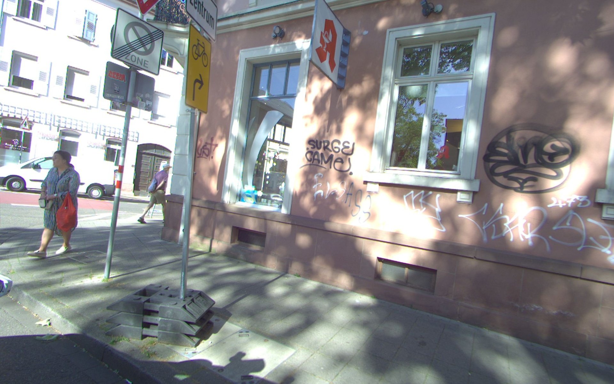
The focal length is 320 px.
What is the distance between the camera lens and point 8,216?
820 centimetres

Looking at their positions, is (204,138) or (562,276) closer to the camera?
(562,276)

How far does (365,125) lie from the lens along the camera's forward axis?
181 inches

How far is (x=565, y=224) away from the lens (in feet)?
11.2

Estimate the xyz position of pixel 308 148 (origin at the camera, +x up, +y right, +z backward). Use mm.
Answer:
(803, 1, -5033)

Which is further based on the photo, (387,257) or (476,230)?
(387,257)

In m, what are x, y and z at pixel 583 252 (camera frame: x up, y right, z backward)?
(-0.53, 2.90, -3.32)

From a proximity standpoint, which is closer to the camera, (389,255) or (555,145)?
(555,145)

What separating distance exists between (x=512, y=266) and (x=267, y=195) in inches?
279

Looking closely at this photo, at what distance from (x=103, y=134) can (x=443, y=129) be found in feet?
72.3

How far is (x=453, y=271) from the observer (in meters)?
3.85

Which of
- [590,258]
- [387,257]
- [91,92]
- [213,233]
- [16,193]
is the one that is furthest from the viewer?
[91,92]

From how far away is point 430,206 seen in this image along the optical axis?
161 inches

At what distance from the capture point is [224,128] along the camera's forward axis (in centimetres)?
598

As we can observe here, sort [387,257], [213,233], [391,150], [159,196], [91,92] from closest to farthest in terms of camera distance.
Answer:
[387,257] → [391,150] → [213,233] → [159,196] → [91,92]

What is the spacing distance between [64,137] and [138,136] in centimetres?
399

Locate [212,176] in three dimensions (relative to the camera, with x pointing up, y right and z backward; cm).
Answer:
(44, -185, -608)

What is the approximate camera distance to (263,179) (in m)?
9.80

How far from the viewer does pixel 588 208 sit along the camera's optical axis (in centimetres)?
332

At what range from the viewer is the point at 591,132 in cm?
335

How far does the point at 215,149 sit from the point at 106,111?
1848 centimetres

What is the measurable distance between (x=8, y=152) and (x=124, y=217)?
12711 mm

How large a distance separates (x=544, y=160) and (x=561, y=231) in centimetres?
76
